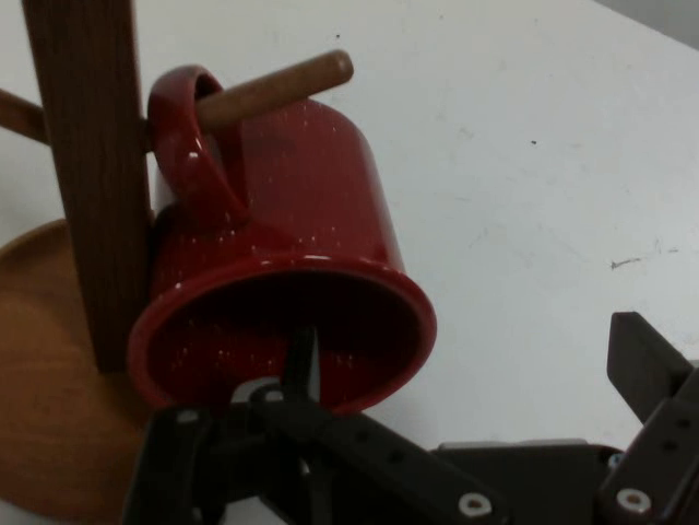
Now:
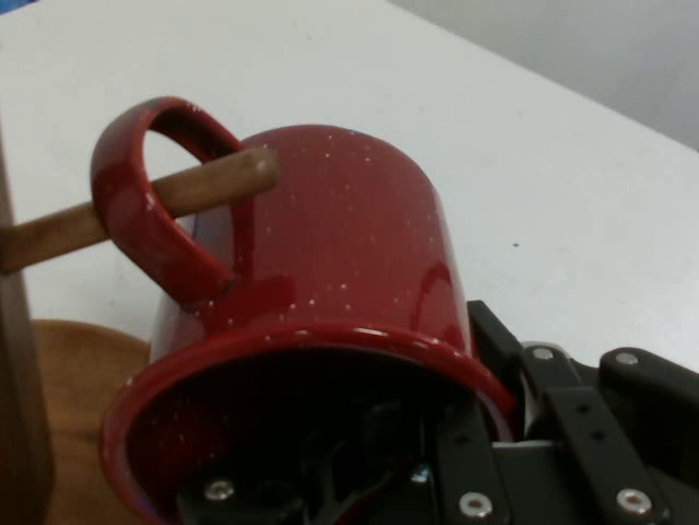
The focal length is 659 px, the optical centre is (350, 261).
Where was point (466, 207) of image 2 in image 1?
[492, 111]
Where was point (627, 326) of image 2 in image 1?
[635, 214]
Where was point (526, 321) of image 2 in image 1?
[546, 211]
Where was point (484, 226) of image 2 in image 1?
[508, 129]
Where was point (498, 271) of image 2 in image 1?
[521, 169]
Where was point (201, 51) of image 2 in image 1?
out of view
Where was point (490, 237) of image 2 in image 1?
[514, 139]
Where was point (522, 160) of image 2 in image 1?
[543, 67]
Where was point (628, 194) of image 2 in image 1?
[641, 97]
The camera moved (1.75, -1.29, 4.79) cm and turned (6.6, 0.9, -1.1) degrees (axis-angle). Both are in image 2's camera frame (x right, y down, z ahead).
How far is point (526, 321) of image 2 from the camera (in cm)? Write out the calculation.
Match in image 1: (546, 211)
Lens distortion: small
Without the rotation = (546, 211) rotated by (-6.6, -0.9, 1.1) degrees = (535, 291)
Parallax in y = 291 - 321 = -30 px
Pixels from centre = 291 - 261 = 30 px
Depth = (focal length * move down - pixels from centre * move ahead) / parallax = (659 * (-1.29) - 30 * 4.79) / (-30) = (-850.11 - 143.7) / (-30) = -993.81 / (-30) = 33.1 cm
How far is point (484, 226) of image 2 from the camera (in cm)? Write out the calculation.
Match in image 1: (508, 129)
Lens distortion: small
Without the rotation = (508, 129) rotated by (-6.6, -0.9, 1.1) degrees = (496, 210)
Parallax in y = 210 - 226 = -16 px
Pixels from centre = 210 - 261 = -51 px
Depth = (focal length * move down - pixels from centre * move ahead) / parallax = (659 * (-1.29) - (-51) * 4.79) / (-16) = (-850.11 - (-244.29)) / (-16) = -605.82 / (-16) = 37.9 cm
